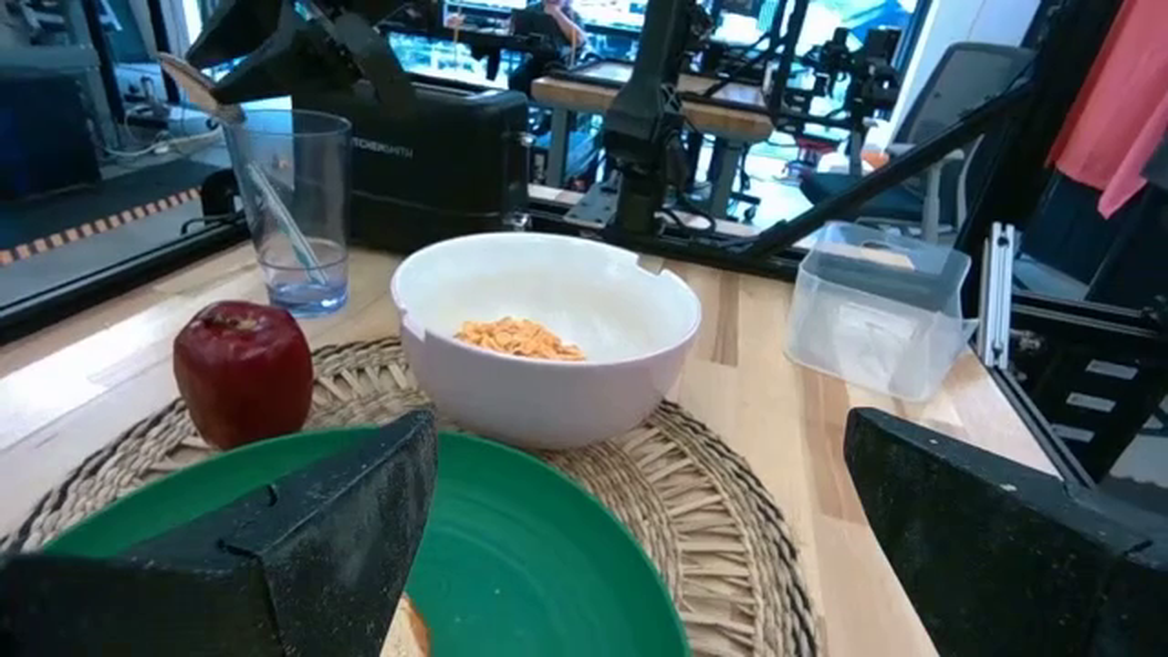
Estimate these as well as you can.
Which side edge of the image is the red apple @ (241, 345) not close to, right or left? -> Right
To fix the centring error on the red apple @ (241, 345), should the camera be rotated right or left? -> Left
